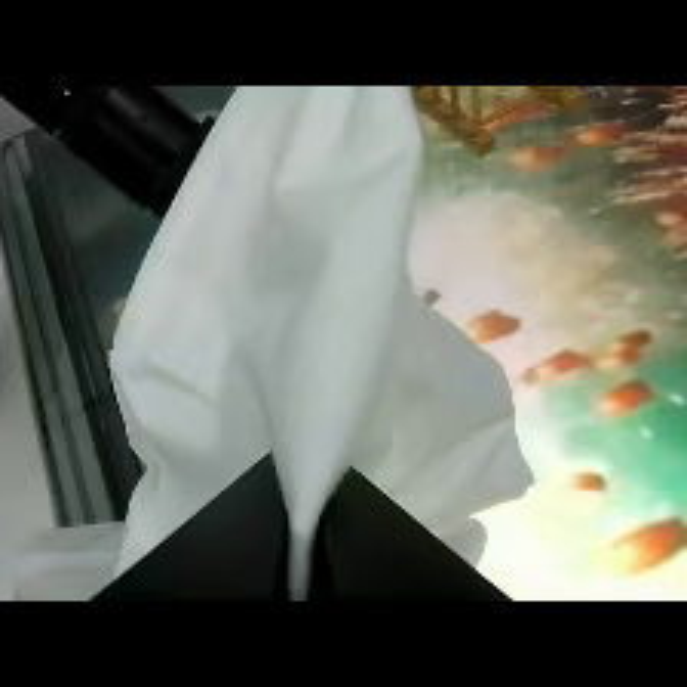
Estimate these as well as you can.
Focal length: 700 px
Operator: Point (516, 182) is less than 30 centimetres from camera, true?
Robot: No
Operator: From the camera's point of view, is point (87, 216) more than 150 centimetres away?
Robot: No
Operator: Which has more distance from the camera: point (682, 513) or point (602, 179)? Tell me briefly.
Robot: Looks like point (602, 179).
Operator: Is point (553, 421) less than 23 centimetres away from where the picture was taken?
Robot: No
